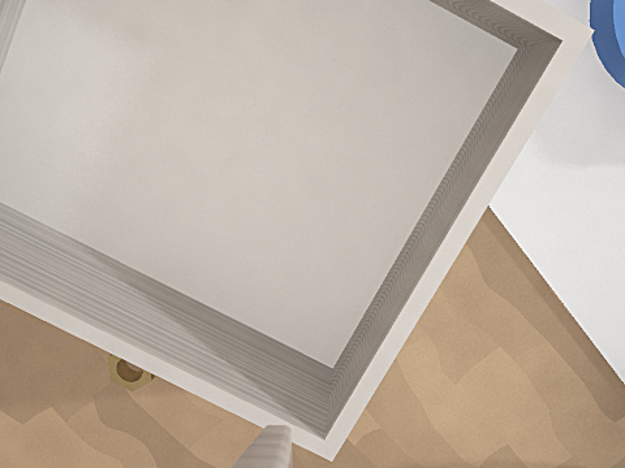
I want to know how far the tray located at (224, 176) is from the camera. I need it in m. No need to be exact. 0.21
What is the distance between the camera and the nut located at (126, 375)? I need it in m. No need to be exact. 0.23
What depth would a depth sensor at the camera report for the spot at (31, 22)? I need it in m. No need to be exact. 0.20
